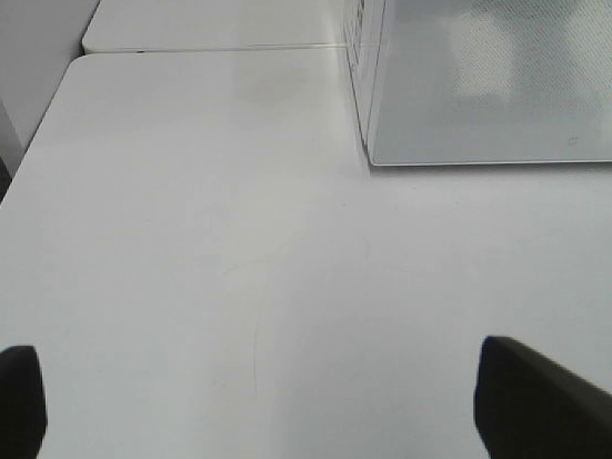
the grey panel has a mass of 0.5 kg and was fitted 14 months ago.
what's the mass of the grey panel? the grey panel has a mass of 0.5 kg.
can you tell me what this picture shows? it's a close view of a plain white surface with a grey speckled panel at the top right and two dark gripper fingertips at the bottom corners.
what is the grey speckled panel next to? a plain white surface
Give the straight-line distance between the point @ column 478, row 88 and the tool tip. About 0.418 m straight-line.
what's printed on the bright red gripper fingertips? the gripper fingertips are actually black, not red, and no print shows on them.
